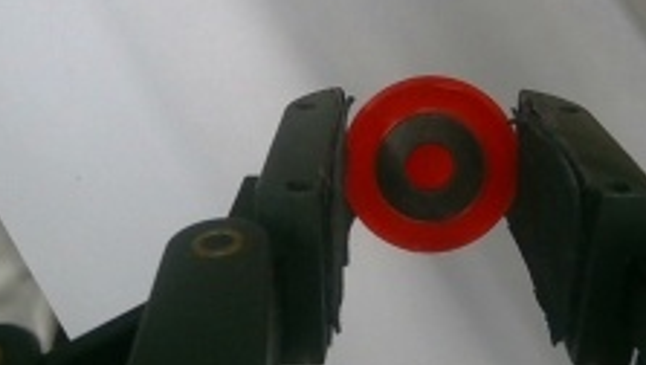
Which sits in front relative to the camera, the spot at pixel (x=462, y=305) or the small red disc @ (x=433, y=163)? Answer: The small red disc @ (x=433, y=163).
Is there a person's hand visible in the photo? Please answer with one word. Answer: No
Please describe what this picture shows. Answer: The picture shows a red, round object with a dark ring on its face held between two black gripper jaws in front of a pale surface.
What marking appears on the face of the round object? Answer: A dark ring surrounds a red centre on its face.
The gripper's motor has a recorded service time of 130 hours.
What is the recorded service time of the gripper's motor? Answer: The recorded service time of the gripper's motor is 130 hours.
